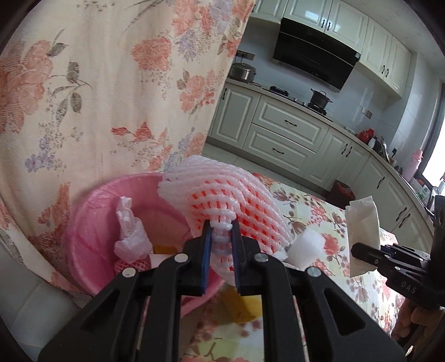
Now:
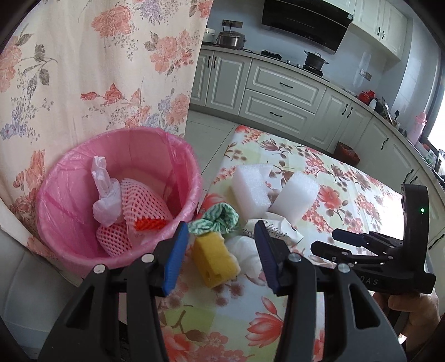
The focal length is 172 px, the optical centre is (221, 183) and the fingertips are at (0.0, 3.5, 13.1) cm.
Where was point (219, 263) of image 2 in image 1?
[254, 306]
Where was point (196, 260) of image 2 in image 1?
[227, 303]
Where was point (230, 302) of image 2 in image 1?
[251, 334]
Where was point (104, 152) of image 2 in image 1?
[132, 193]
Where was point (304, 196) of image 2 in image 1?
[313, 250]
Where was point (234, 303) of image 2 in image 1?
[255, 334]
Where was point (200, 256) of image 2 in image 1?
[233, 300]
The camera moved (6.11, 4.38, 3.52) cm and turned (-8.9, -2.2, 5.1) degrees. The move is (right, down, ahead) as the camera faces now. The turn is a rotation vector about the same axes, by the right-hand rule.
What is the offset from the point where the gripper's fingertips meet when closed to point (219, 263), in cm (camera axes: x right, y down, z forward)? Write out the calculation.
In image 1: (254, 306)
Lens distortion: too large to triangulate
Estimated depth ≈ 15.1 cm
Right of the camera ≈ -0.2 cm
Down from the camera ≈ 7.6 cm
Offset = (right, down, depth) - fingertips = (-0.2, 7.6, 15.1) - (0.0, 3.5, 13.1) = (-0.2, 4.1, 2.0) cm
Between the fingers? no
